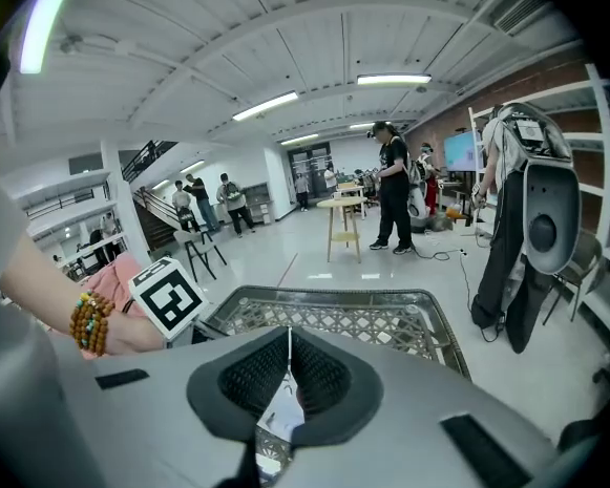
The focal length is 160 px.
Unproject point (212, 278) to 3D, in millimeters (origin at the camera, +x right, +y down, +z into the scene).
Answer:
(-1342, 505, 2059)

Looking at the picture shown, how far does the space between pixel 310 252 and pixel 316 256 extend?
18.9 cm

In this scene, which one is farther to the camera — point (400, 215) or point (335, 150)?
point (335, 150)

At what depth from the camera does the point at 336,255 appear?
2.181 metres

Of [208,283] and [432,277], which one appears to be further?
[208,283]

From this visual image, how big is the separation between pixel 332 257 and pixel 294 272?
564 mm

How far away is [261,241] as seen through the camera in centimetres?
329.7

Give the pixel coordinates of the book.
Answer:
(280, 415)

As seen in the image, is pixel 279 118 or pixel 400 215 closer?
pixel 400 215

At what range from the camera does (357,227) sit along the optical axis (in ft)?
10.403

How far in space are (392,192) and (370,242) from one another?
2.982 ft

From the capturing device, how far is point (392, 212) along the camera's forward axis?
6.149 feet

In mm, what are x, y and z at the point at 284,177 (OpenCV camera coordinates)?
(-767, -2511, 5737)

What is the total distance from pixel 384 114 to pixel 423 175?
2943 millimetres

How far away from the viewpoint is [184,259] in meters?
2.866

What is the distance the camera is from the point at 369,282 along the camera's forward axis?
1.526 m

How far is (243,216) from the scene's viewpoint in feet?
13.603

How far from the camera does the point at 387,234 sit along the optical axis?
81.26 inches
